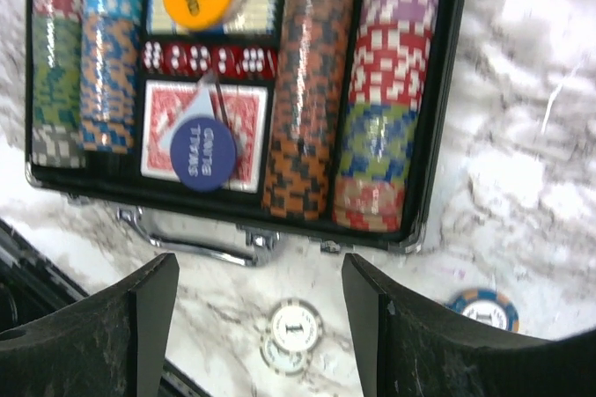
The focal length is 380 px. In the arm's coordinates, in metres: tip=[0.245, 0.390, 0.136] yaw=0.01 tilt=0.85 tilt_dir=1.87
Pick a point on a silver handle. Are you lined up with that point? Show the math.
Silver handle: pixel (261, 239)
Spot straight below the gripper: (310, 236)
Error right in the picture ≈ -0.035 m
Error up in the picture ≈ -0.004 m
Picture right, in the arm's axes = (cos(yaw), sin(yaw)) = (cos(0.01), sin(0.01)) = (1.000, 0.010)
Picture up, in the arm's axes = (-sin(yaw), cos(yaw)) = (-0.010, 1.000)
Move = error right * picture right + error up * picture up = -0.035 * (1.000, 0.010) + (-0.004) * (-0.010, 1.000) = (-0.035, -0.004) m
New position = tip + move = (0.245, 0.390) + (-0.035, -0.004) = (0.210, 0.386) m
Distance to move = sqrt((-0.035)^2 + (-0.004)^2) = 0.035 m
Lined up (within 0.02 m)? 0.035 >= 0.02, so no
